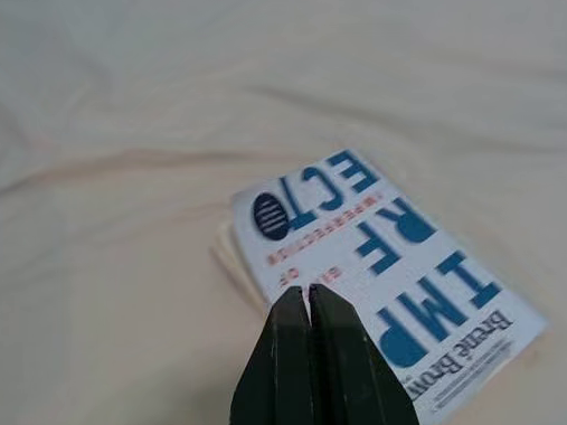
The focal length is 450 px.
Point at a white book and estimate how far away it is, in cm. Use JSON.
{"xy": [331, 224], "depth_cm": 33.1}
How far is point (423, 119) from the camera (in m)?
0.397
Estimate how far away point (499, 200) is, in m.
0.348
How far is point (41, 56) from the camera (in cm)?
51.7
